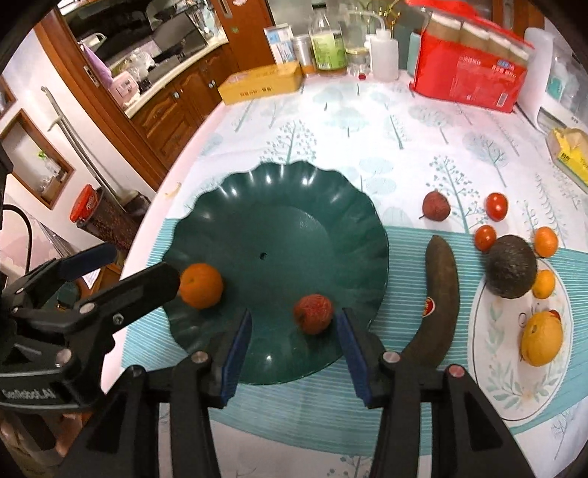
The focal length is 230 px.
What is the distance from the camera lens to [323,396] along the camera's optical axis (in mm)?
159

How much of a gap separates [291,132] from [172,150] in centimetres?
113.2

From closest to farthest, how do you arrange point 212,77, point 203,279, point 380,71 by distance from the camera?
point 203,279
point 380,71
point 212,77

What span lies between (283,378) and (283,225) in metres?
0.151

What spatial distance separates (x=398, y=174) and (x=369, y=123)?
0.117 metres

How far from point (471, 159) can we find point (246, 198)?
1.057 ft

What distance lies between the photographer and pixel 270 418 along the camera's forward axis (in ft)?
0.514

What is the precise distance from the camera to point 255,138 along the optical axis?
35.1 centimetres

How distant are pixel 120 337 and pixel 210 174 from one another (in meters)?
0.276

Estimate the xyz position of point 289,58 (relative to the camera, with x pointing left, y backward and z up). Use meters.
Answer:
(0.012, -0.439, 0.446)

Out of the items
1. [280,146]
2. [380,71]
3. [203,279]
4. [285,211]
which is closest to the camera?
[203,279]

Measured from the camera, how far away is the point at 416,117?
1.009 feet

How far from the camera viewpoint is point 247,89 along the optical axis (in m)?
0.421

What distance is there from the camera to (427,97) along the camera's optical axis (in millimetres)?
337

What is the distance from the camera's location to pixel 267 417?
6.19 inches

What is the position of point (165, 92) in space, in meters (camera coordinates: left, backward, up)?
(0.749, -0.994, 0.875)

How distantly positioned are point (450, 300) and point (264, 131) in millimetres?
354

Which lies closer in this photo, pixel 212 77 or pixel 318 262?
pixel 318 262

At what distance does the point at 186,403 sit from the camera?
50mm

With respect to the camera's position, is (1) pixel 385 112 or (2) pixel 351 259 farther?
(1) pixel 385 112

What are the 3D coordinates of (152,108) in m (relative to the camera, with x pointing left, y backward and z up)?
(0.767, -0.934, 0.729)

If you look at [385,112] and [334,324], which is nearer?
[334,324]

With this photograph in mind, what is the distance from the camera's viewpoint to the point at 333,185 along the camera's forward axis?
238mm
